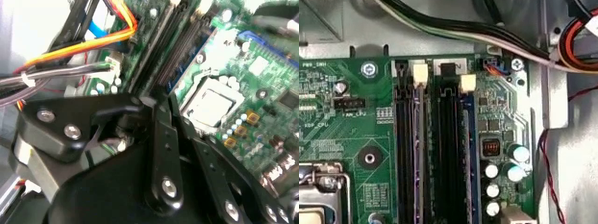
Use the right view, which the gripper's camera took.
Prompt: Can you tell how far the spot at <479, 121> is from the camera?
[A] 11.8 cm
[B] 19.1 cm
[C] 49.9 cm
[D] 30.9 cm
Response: [B] 19.1 cm

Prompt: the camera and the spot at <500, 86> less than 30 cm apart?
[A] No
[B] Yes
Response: [B] Yes

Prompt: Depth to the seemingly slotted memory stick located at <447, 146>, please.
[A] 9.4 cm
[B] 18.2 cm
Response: [B] 18.2 cm

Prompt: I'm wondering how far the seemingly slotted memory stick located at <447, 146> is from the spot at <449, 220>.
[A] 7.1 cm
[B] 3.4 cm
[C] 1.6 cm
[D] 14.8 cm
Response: [B] 3.4 cm

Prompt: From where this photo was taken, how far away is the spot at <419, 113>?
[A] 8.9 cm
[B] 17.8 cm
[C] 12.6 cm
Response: [B] 17.8 cm

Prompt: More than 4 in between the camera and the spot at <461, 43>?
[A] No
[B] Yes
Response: [B] Yes

